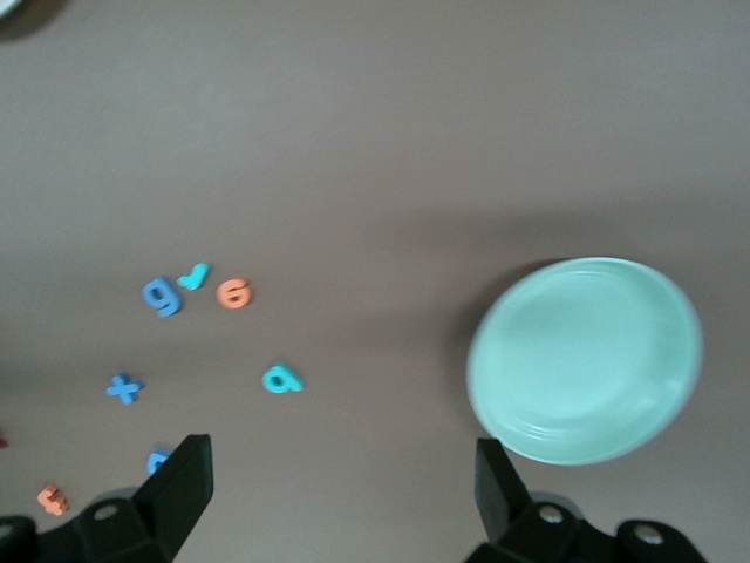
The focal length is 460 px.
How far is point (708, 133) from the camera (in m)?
0.358
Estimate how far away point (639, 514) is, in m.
0.462
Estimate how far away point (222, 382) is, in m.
0.424
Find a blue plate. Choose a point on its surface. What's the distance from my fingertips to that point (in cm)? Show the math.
Where the fingertips would meet: at (348, 448), depth ≈ 16.4 cm
Blue plate: at (584, 354), depth ≈ 40.9 cm
Forward = object depth - fingertip depth = 40.9 - 16.4 = 24.5 cm
Right of the fingertips ≈ 19.8 cm
Down from the fingertips ≈ 0.5 cm
Total distance = sqrt(forward^2 + right^2 + down^2) = sqrt(24.5^2 + 19.8^2 + 0.5^2) = 31.5 cm
